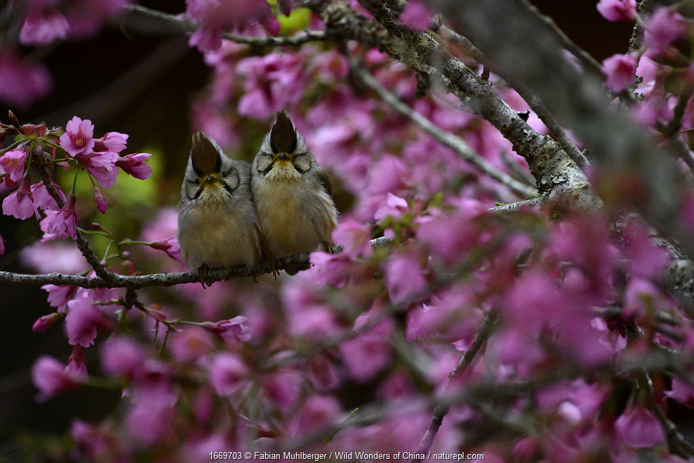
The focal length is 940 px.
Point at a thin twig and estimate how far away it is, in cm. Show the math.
Position in the image: (443, 135)
Edges: (353, 71), (531, 195)
Span in pixels = √((531 − 353)² + (195 − 71)²) = 217 px
Physical span ≈ 15.1 cm
Depth = focal length × physical span ÷ span in pixels = 940 × 15.1 ÷ 217 = 65.4 cm
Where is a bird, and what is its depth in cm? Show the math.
Position in the image: (292, 193)
Edges: (277, 114), (295, 272)
Span in pixels = √((295 − 277)² + (272 − 114)²) = 159 px
Physical span ≈ 10.8 cm
Depth = focal length × physical span ÷ span in pixels = 940 × 10.8 ÷ 159 = 63.8 cm
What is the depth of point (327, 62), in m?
0.675
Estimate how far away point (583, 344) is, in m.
0.421
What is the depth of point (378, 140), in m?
0.722
